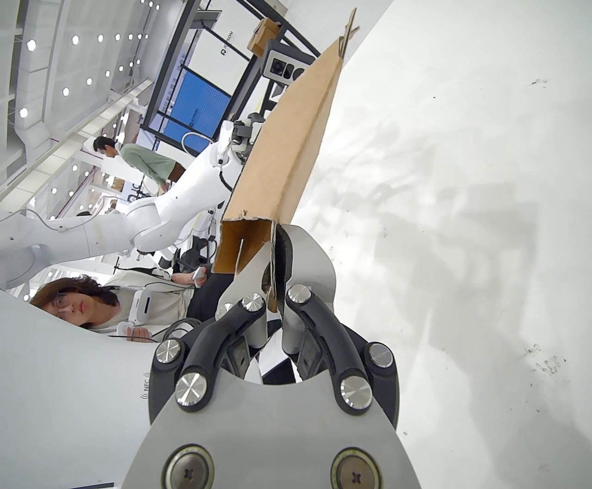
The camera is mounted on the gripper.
Prompt: the depth at point (313, 198)? (Unit: centimetres)
Response: roughly 45.5 cm

Prompt: How far does the camera sit from point (89, 175)? (Unit: centimetres)
Response: roughly 429.2 cm

Prompt: Is point (95, 355) or is the white table at pixel (440, 185) the farther one from the camera?
Response: point (95, 355)

Prompt: From the camera, how far is point (427, 89)? (Unit: centimetres)
Response: roughly 30.5 cm

Prompt: I want to know how far point (517, 356) is from the white table at pixel (440, 185). (Unit: centimetres)
Response: roughly 18.6 cm

Prompt: Is point (517, 356) farther from the camera than point (459, 350), or is it the other way around?
Response: point (459, 350)

Prompt: How far away does point (521, 159) sit from the point where this was shot? (Unit: centimetres)
Response: roughly 19.5 cm

Prompt: How far off is point (521, 159) from point (95, 355)? (Unit: centimetres)
Response: roughly 58.0 cm

